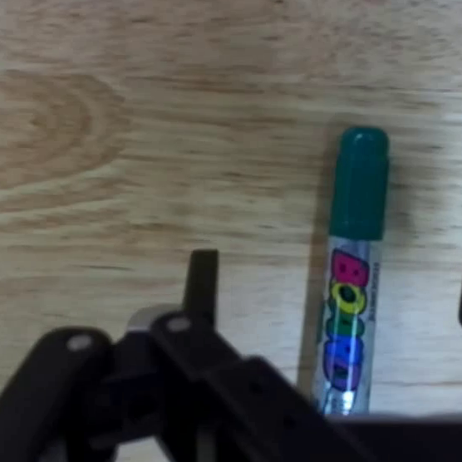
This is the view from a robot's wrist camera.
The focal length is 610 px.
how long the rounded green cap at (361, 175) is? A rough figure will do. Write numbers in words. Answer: Three centimetres
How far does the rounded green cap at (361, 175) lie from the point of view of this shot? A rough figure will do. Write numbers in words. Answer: Eighteen centimetres
